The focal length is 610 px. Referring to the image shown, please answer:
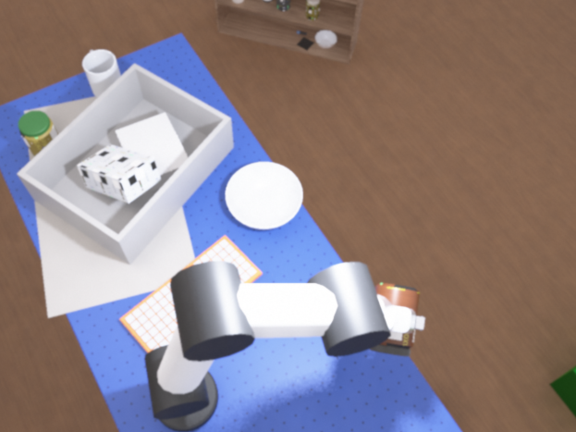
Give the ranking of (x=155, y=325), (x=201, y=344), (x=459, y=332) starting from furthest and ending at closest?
(x=459, y=332) → (x=155, y=325) → (x=201, y=344)

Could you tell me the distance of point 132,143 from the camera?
1.499 m

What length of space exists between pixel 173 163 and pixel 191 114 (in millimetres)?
148

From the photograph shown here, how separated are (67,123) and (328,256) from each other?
30.06 inches

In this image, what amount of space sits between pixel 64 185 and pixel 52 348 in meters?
1.002

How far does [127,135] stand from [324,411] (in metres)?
0.803

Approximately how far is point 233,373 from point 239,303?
1.611 ft

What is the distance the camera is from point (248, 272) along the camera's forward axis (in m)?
1.386

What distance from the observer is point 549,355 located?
229.6 centimetres

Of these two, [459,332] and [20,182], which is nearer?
[20,182]

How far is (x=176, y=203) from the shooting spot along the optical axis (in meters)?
1.448

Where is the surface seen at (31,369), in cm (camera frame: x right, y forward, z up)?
(-92.8, 222.4, -55.6)

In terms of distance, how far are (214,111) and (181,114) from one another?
0.137 m

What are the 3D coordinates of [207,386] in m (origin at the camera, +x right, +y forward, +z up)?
(-0.163, 1.244, -0.345)

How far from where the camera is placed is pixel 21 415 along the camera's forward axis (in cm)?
214.6

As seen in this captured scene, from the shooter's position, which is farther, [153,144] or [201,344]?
[153,144]

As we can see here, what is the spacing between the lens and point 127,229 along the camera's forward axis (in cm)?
131.4

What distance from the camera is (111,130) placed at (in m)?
1.581

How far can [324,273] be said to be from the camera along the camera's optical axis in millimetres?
913

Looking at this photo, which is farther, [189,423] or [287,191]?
[287,191]

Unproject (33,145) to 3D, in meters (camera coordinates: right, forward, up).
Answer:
(-0.613, 1.478, 0.169)

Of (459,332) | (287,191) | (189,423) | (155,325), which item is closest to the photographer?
(189,423)

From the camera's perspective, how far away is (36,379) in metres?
2.207
